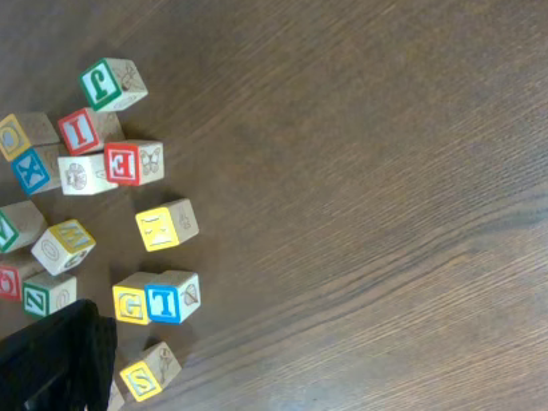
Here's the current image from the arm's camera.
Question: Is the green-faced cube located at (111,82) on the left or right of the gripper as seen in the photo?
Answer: Left.

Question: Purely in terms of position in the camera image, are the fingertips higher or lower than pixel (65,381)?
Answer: Higher.

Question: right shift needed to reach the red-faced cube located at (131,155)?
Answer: No.

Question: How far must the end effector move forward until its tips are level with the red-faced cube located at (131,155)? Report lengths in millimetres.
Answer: About 223 millimetres.

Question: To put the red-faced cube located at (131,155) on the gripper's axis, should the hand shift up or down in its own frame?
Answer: Down.

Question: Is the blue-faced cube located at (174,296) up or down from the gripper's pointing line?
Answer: Down.

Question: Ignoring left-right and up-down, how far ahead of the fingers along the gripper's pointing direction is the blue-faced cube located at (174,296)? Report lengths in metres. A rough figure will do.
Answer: About 0.19 metres.

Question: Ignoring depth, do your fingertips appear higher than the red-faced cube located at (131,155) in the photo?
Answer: No.

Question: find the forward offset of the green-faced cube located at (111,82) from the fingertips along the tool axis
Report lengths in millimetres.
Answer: About 239 millimetres.

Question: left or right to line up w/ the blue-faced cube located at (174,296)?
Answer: Left.

